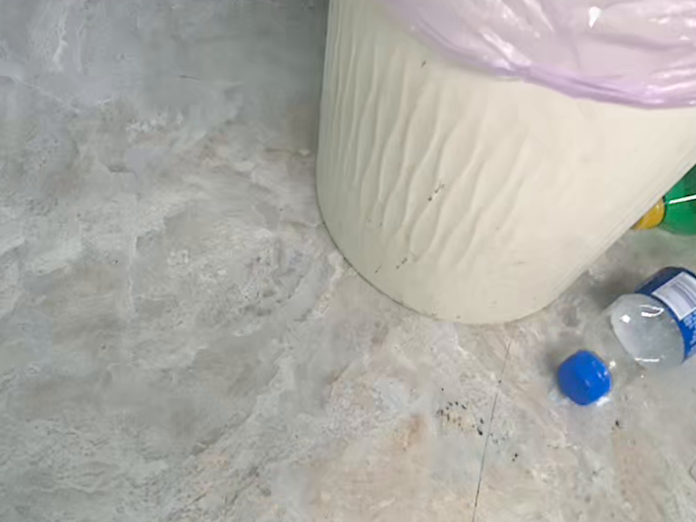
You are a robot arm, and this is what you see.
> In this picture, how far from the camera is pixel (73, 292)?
39.1 centimeters
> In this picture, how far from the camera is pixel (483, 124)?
27.3 centimeters
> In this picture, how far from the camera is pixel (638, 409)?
41.5 centimeters
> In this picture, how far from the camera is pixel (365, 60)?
30.5 centimeters
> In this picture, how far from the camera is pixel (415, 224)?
35.0 centimeters
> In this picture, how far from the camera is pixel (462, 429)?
38.7 centimeters
